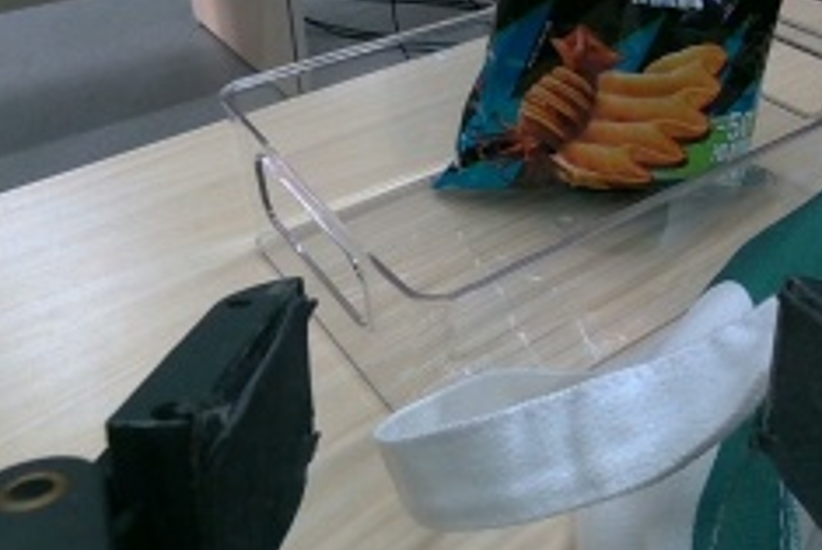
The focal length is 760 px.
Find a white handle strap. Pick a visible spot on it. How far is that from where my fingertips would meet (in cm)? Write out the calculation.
Where the fingertips would meet: pixel (546, 324), depth ~ 11.4 cm
White handle strap: pixel (564, 439), depth ~ 15.3 cm
Forward = object depth - fingertip depth = 15.3 - 11.4 = 3.9 cm
Right of the fingertips ~ 0.7 cm
Down from the fingertips ~ 2.6 cm
Distance = sqrt(forward**2 + right**2 + down**2) = sqrt(3.9**2 + 0.7**2 + 2.6**2) = 4.7 cm
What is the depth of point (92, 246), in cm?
34.4
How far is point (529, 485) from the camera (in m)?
0.156
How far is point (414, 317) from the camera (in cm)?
22.2
